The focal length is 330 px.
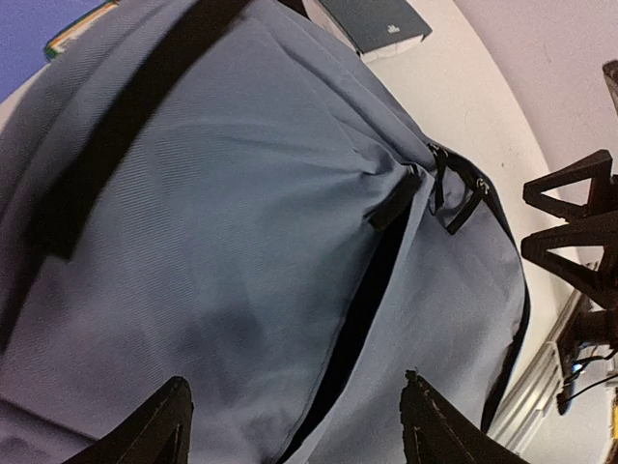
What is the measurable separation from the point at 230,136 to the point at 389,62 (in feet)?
1.03

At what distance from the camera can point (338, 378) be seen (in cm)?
16.4

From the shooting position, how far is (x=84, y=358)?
115 mm

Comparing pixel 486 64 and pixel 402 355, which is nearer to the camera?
pixel 402 355

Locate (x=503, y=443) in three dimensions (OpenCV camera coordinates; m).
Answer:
(0.253, 0.271, 0.294)

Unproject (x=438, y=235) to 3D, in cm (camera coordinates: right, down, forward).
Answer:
(10.7, 0.7, 24.0)

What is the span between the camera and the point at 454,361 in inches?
8.64

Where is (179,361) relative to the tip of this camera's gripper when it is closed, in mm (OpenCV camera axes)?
(-56, 10, 42)

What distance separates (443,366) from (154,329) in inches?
7.95

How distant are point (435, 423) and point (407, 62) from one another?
441mm

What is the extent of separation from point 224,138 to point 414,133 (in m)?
0.14

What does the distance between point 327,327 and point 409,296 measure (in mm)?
84

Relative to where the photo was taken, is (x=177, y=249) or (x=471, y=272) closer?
(x=177, y=249)

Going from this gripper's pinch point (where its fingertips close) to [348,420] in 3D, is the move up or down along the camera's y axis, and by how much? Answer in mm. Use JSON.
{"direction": "down", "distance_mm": 79}

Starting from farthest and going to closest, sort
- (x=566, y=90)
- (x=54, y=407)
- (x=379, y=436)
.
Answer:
(x=566, y=90)
(x=379, y=436)
(x=54, y=407)

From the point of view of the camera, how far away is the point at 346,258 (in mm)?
180

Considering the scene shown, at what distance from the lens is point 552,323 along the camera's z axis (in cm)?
41.4

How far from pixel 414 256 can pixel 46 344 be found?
9.10 inches

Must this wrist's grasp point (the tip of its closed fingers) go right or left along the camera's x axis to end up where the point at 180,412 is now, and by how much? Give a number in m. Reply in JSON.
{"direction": "left", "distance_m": 0.035}

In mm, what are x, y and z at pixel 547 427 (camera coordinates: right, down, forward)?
(381, 311, 342)

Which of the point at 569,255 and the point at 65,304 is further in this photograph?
the point at 569,255

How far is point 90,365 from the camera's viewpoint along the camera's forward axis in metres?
0.12

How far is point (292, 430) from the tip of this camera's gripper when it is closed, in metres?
0.08

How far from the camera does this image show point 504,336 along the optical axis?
24.6 centimetres

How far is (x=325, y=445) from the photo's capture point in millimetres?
187

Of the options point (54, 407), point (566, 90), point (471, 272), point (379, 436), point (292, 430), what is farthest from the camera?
point (566, 90)

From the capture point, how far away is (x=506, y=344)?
24.9cm
